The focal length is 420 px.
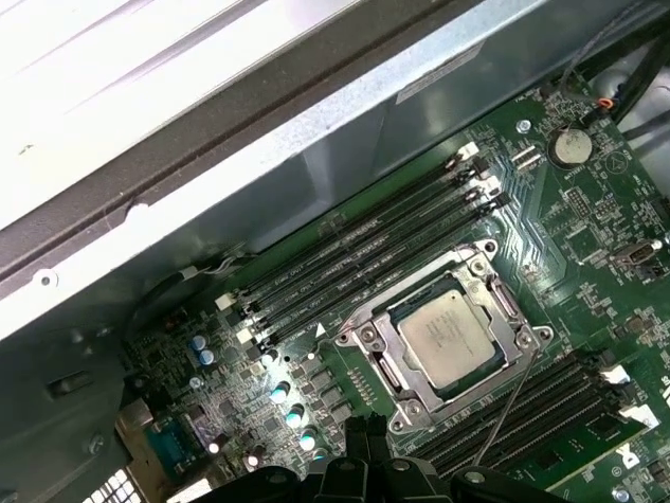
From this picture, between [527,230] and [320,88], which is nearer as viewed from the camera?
[320,88]

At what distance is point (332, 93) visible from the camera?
8.4 cm

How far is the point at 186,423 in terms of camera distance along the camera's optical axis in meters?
0.228

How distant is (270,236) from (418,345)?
97 millimetres

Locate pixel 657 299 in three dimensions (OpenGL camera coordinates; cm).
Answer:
(17.6, -2.6, -22.6)

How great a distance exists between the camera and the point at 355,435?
5.23 inches

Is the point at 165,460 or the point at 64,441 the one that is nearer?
the point at 64,441

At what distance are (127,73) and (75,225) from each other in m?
0.217

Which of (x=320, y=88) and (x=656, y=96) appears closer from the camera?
(x=320, y=88)

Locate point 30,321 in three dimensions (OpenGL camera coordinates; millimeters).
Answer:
(-62, -14, -84)

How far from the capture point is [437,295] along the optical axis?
0.729ft

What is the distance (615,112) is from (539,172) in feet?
0.200

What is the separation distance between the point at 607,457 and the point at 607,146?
16.9 cm

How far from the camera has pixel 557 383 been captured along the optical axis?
22.4cm

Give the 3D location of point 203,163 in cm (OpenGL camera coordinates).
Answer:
(-2.6, 1.8, -8.4)

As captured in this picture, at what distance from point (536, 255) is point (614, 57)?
0.427ft

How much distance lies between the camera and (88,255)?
0.274 feet

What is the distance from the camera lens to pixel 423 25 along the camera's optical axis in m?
0.084

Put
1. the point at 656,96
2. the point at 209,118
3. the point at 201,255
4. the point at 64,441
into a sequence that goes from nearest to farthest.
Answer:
the point at 209,118 < the point at 64,441 < the point at 201,255 < the point at 656,96

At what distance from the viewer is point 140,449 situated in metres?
0.206

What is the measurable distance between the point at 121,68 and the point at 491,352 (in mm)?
272

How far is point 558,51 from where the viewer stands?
19.9cm

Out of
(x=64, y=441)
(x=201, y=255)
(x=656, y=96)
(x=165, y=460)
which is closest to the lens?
(x=64, y=441)
